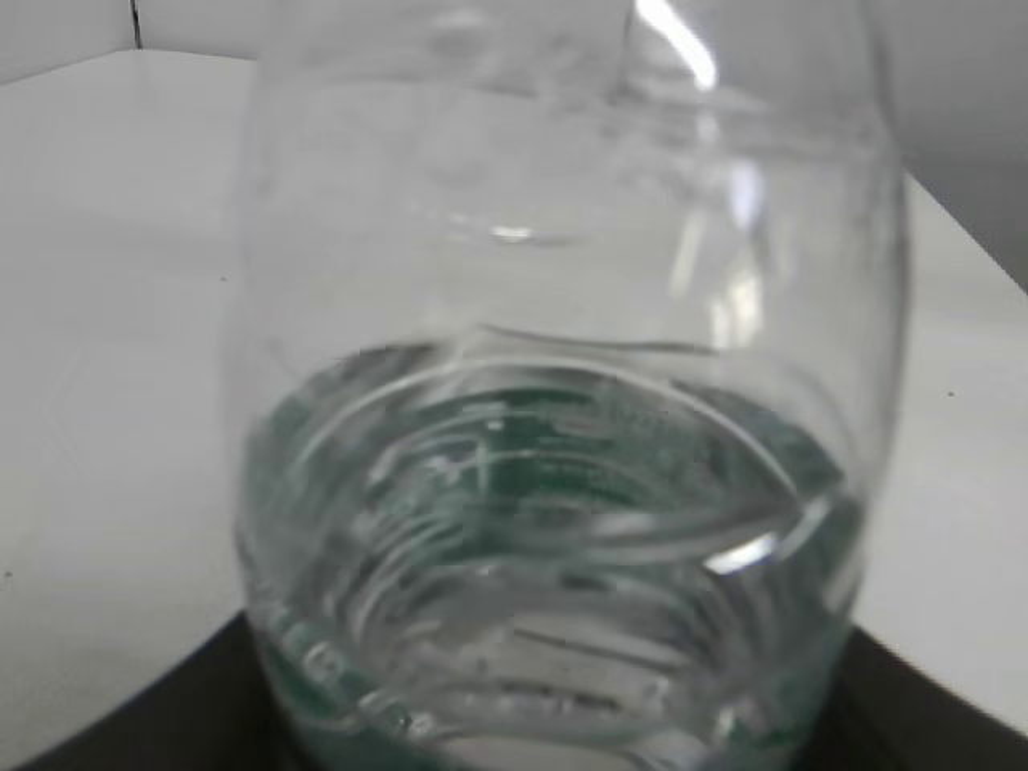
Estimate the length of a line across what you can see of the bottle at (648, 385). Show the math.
Physical span ≈ 24.0 cm
Opposite edges: (225, 385), (897, 385)
Span in pixels = 897 − 225 = 672 px
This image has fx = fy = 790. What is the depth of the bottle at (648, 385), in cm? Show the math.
Depth = focal length × physical span / span in pixels = 790 × 24.0 / 672 = 28.2 cm
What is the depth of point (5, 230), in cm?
35.0
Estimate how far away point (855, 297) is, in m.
0.355
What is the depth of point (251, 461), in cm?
22.7
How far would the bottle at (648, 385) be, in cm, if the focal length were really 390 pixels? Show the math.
Depth = focal length × physical span / span in pixels = 390 × 24.0 / 672 = 13.9 cm
